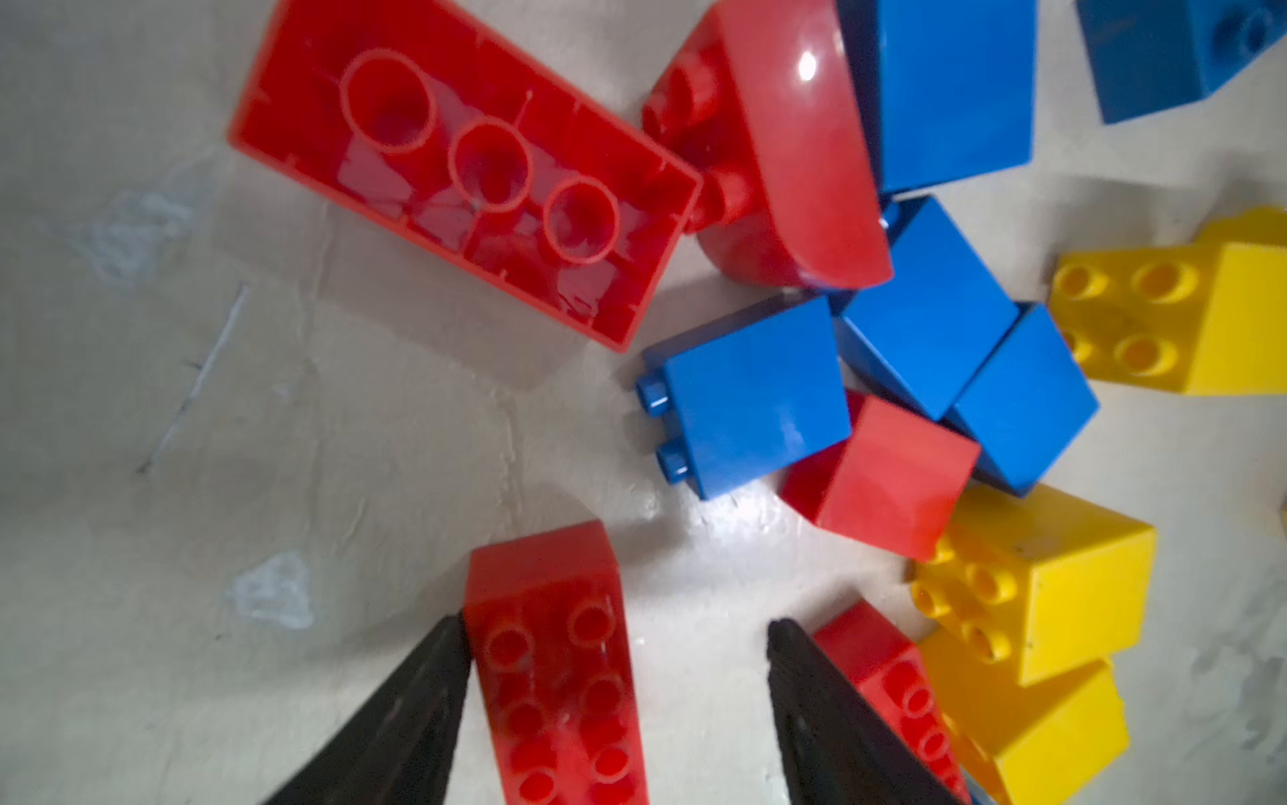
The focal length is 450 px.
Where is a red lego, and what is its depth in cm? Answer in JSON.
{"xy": [543, 591], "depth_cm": 9.0}
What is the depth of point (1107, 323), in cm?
11.6
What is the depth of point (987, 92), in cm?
8.0
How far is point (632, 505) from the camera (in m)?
0.112
